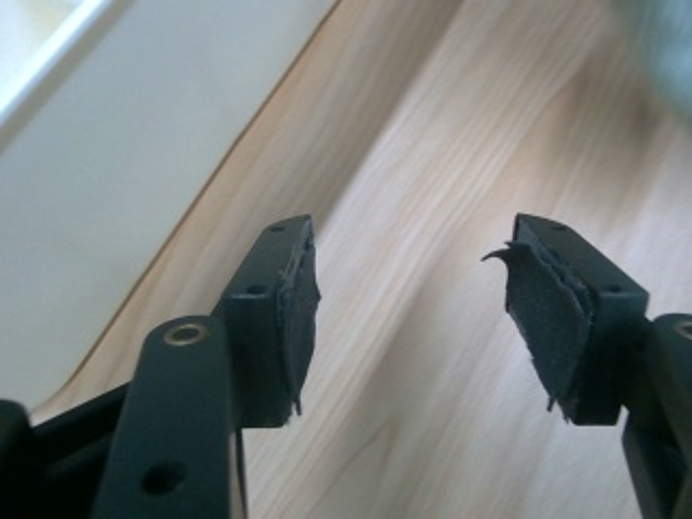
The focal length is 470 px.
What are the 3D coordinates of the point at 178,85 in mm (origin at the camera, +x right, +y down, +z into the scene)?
(-42, -44, 121)

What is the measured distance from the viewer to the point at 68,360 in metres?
0.135

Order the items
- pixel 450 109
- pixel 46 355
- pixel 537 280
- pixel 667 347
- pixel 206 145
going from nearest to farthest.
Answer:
pixel 667 347
pixel 537 280
pixel 46 355
pixel 206 145
pixel 450 109

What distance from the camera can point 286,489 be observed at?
0.435ft

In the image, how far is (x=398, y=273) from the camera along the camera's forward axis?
5.88 inches

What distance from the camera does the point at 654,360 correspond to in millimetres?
62

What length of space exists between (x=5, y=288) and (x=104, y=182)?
0.100 feet

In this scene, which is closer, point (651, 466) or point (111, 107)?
point (651, 466)

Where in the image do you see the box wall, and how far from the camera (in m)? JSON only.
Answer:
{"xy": [61, 204], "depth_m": 0.105}

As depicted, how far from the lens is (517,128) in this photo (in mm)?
163

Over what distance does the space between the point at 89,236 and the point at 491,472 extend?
123 mm

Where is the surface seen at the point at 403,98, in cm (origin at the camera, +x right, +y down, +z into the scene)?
(2.1, -5.9, 17.0)

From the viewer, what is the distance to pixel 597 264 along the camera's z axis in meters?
0.076

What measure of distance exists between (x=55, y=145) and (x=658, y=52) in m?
0.146

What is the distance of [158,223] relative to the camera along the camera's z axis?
144 mm

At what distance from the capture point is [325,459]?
13.4 cm

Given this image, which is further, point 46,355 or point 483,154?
point 483,154

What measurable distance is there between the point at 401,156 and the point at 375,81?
1.30 inches
